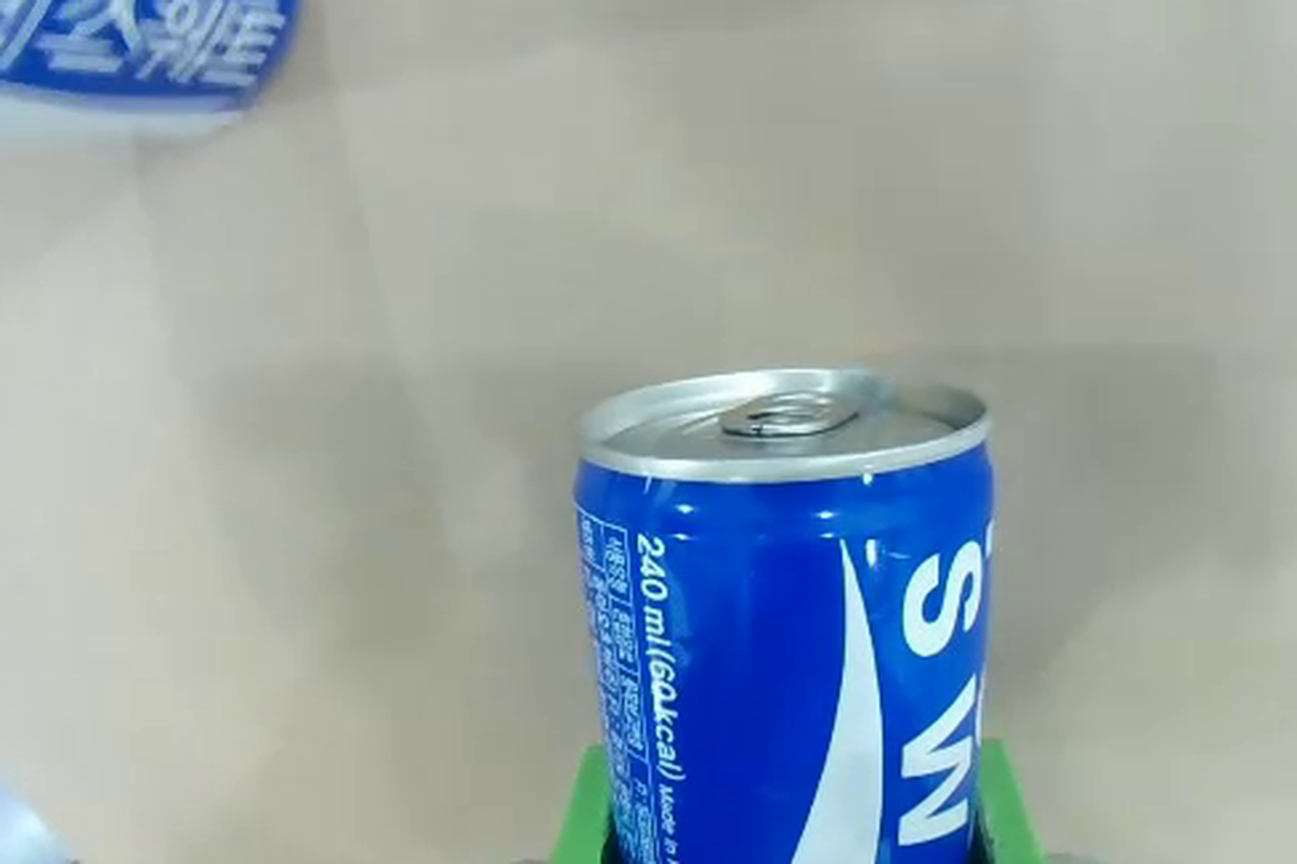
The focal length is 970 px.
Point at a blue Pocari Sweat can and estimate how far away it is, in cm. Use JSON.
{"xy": [788, 522], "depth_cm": 9.3}
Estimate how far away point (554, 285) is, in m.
0.16
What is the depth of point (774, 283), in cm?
15.2
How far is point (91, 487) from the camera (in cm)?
18.5
